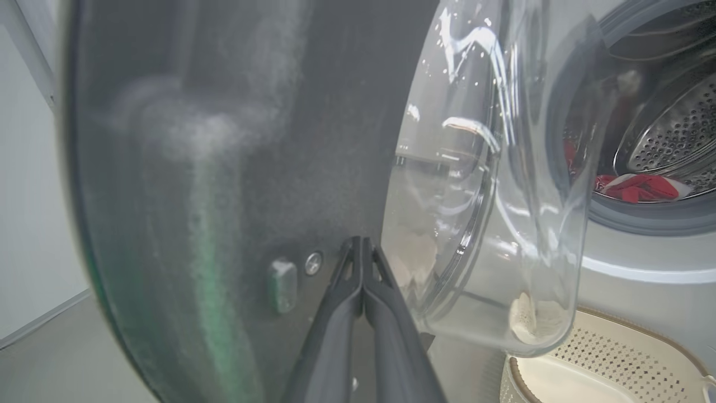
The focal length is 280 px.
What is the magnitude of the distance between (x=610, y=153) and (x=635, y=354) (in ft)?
1.35

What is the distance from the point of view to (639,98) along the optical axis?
1.769 feet

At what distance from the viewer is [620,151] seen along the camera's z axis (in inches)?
23.42

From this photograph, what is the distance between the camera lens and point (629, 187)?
42.2cm

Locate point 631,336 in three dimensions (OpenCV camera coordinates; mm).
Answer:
(450, 234, 421)

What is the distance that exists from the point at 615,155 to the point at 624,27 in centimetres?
42.3

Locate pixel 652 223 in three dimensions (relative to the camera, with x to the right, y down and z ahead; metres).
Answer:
(0.422, 0.043, 0.369)

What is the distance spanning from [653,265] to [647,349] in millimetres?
146

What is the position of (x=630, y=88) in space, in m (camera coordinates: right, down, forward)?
(0.573, -0.218, 0.543)

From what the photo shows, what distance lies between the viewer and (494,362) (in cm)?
50.5

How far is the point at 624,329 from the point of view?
42.5 centimetres

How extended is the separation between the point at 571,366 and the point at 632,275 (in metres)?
0.21

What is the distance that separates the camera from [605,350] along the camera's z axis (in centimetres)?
44.9

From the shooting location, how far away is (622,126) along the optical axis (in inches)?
22.63

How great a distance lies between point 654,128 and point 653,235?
0.32 meters

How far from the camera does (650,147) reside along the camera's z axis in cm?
55.3

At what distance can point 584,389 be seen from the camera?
453 mm

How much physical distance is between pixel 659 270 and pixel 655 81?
1.262 ft
